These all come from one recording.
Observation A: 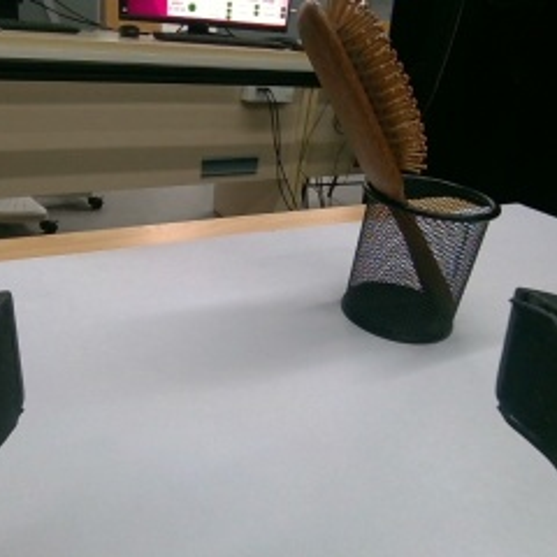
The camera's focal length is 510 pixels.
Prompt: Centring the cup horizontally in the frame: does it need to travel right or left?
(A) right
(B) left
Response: (B) left

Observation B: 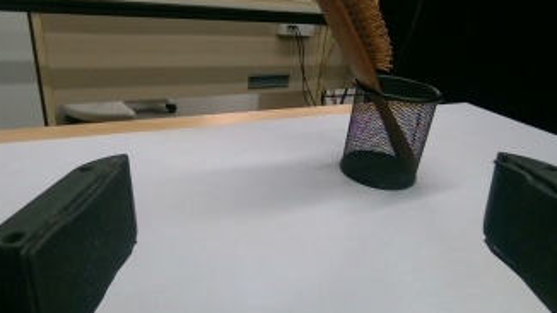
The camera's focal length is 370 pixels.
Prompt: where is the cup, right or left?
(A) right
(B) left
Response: (A) right

